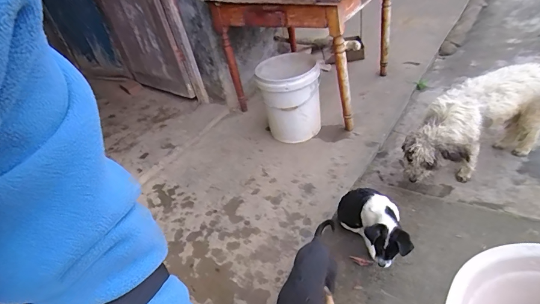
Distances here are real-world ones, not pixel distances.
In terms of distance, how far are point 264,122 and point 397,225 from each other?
4.080ft

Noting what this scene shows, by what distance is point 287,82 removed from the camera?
64.72 inches

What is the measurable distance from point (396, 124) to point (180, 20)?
1361mm

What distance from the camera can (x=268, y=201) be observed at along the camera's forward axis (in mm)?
1564

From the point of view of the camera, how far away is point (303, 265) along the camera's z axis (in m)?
0.917

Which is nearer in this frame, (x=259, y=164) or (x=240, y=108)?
(x=259, y=164)

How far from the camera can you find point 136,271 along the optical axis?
24.8 centimetres

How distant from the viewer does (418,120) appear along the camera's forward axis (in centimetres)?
190.8

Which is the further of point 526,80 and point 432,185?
point 432,185

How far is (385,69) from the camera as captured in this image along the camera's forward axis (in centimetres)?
230.2

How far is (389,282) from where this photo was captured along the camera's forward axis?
1151mm

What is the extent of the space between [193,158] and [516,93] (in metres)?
1.518

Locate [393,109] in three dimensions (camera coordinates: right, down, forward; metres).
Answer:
(0.710, -0.239, 2.019)

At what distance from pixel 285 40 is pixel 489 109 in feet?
5.030

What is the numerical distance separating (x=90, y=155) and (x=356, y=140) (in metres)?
1.688

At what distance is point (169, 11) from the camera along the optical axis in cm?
204.8

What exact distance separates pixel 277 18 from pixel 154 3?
0.830 metres

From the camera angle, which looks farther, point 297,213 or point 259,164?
point 259,164

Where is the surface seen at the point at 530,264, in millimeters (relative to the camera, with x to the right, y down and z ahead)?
(325, 140, 427)

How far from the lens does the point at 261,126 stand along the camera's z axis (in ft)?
6.902

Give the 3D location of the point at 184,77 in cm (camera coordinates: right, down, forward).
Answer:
(-54.3, -47.3, 226.6)

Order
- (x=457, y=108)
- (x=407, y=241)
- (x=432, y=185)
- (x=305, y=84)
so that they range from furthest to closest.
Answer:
(x=305, y=84) > (x=432, y=185) > (x=457, y=108) > (x=407, y=241)

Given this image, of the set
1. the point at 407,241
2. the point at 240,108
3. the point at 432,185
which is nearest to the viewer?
the point at 407,241
